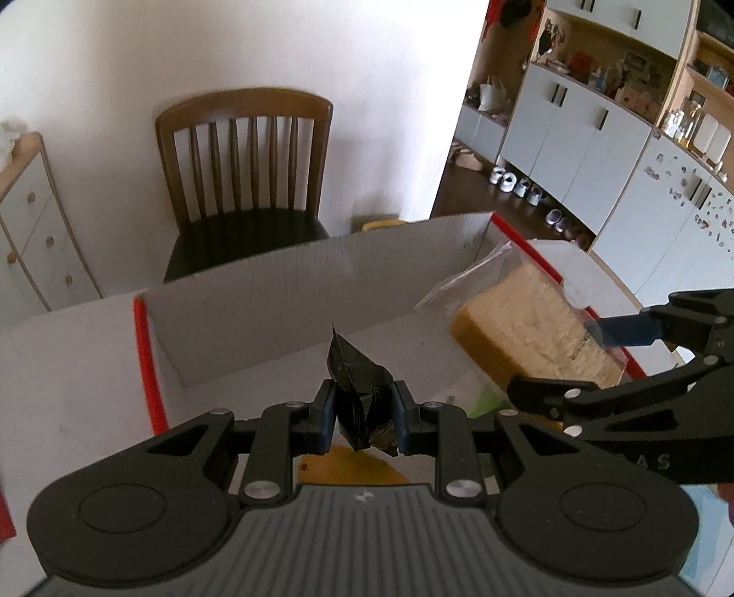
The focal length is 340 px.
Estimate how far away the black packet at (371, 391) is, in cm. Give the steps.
True size ≈ 2.2 cm
Edges: (335, 393), (391, 390)
Size in the image = √((391 - 335)² + (393 - 390)²) = 56 px
Depth = focal length × true size / size in the image = 340 × 2.2 / 56 = 13.4 cm
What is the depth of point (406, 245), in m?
0.244
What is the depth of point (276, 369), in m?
0.259
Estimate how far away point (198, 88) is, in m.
0.640
